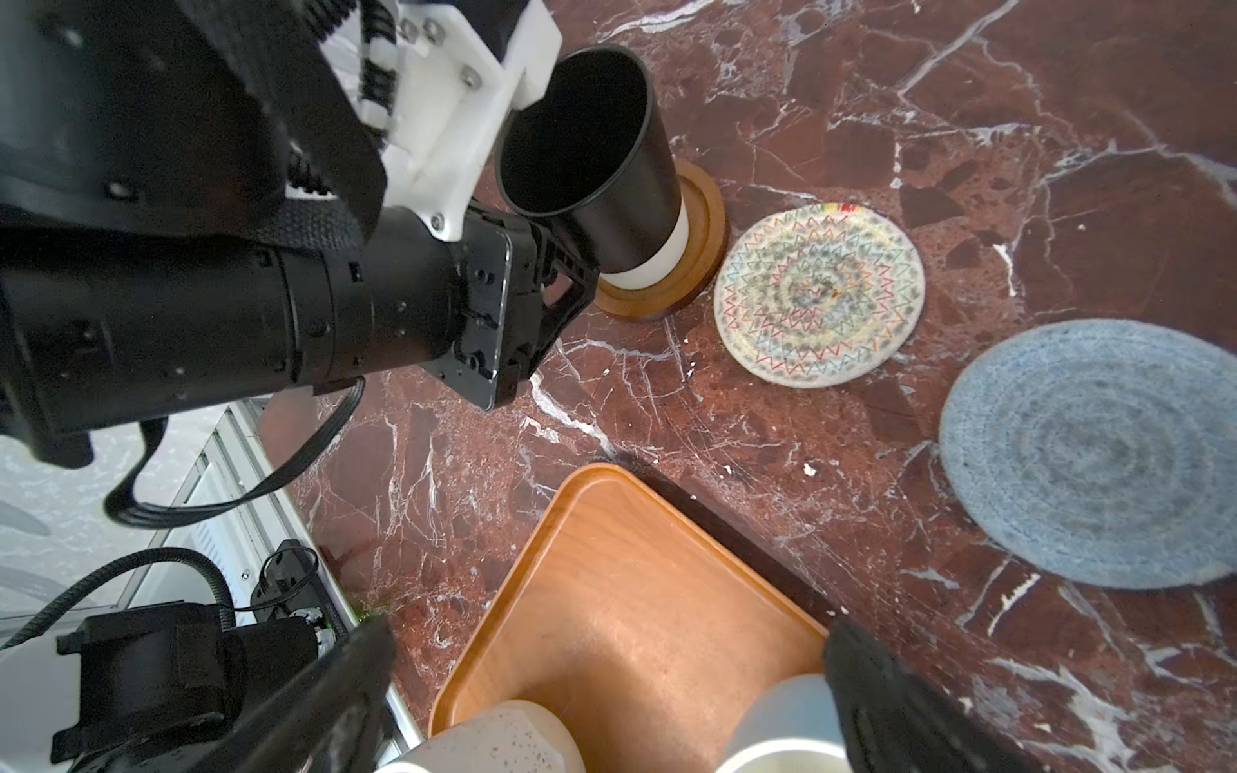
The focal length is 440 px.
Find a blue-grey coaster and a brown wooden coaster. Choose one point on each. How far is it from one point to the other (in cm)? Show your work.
Blue-grey coaster: pixel (1089, 420), depth: about 18.6 cm
Brown wooden coaster: pixel (633, 304), depth: about 29.1 cm
Offset across the image: about 19.8 cm
Depth offset = 29.1 - 18.6 = 10.5 cm
Total distance = sqrt(offset across the image^2 + depth offset^2) = sqrt(19.8^2 + 10.5^2) = 22.4 cm
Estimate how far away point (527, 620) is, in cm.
28.3
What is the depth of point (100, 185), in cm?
7.8
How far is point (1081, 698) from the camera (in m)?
0.17
